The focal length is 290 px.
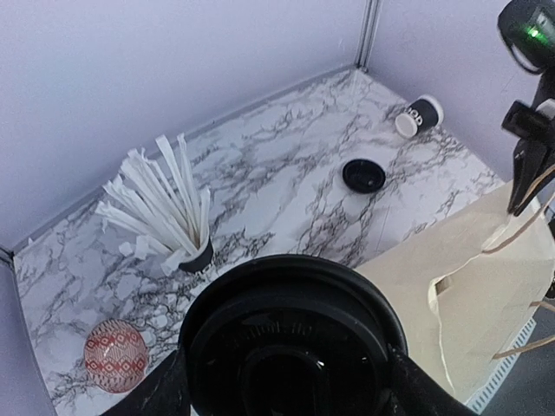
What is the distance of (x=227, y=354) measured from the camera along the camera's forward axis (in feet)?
0.272

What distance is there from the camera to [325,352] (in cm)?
7.9

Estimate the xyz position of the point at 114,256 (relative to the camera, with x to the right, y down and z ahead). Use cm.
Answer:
(-33.3, 8.5, 50.9)

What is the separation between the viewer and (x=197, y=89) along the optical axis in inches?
23.85

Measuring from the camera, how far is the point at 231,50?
584mm

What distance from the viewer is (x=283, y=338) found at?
0.080 m

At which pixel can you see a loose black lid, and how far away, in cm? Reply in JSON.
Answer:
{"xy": [363, 176], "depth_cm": 60.7}

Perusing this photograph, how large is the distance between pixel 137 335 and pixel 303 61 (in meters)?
0.757

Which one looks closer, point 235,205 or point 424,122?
point 235,205

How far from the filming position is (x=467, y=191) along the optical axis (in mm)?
603

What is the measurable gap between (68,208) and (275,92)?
617 mm

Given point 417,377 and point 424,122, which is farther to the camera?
point 424,122

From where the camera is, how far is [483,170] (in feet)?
2.107

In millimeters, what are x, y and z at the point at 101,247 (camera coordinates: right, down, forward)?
(-372, 69, 518)

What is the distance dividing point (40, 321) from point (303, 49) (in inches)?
35.49

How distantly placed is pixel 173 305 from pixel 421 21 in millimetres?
920

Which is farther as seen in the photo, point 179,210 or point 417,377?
point 179,210

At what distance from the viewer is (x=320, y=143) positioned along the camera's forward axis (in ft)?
2.188
